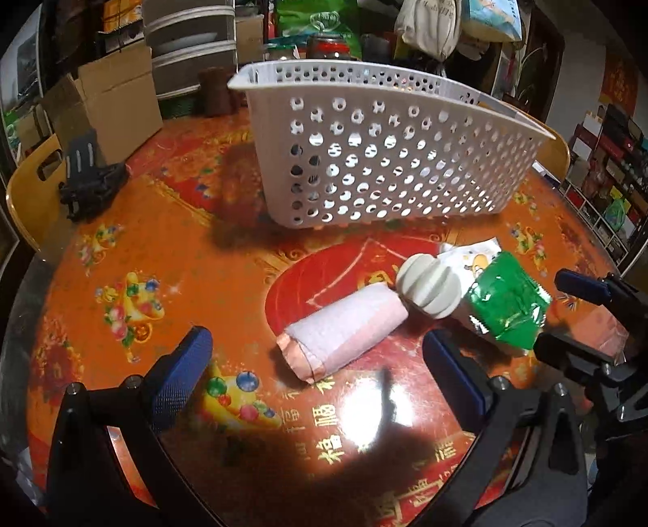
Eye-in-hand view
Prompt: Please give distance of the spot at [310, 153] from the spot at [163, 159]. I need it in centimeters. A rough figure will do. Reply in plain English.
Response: Best guess: 30 cm.

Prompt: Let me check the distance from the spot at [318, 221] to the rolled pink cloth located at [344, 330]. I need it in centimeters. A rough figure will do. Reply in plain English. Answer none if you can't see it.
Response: It comes to 10 cm.

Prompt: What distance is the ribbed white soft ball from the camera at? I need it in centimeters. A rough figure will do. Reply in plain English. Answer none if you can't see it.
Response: I'd say 13 cm.

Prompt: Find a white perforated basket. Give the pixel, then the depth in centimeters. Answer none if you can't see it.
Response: [385, 158], 16 cm

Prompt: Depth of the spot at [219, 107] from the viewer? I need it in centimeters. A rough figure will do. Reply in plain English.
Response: 43 cm or so.

